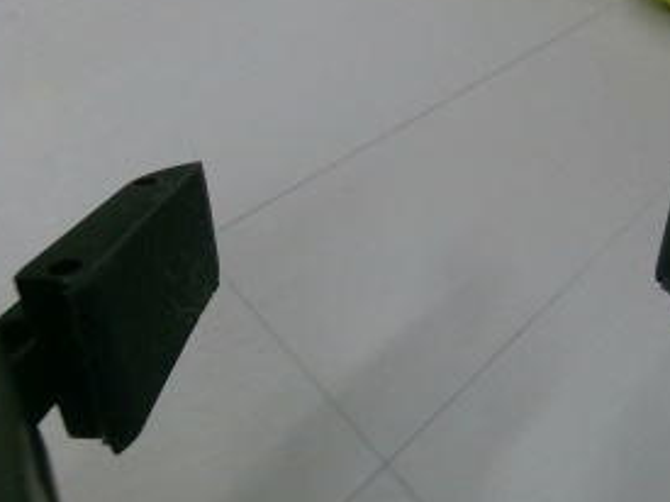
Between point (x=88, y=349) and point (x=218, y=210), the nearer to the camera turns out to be point (x=88, y=349).
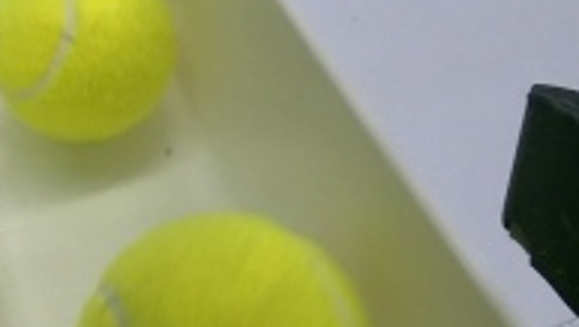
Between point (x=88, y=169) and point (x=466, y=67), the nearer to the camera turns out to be point (x=88, y=169).
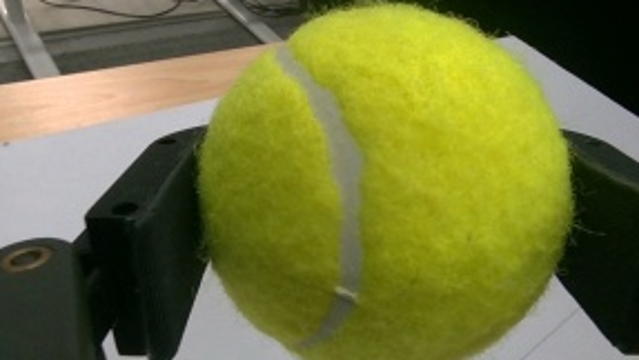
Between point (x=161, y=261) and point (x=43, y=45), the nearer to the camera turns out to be point (x=161, y=261).
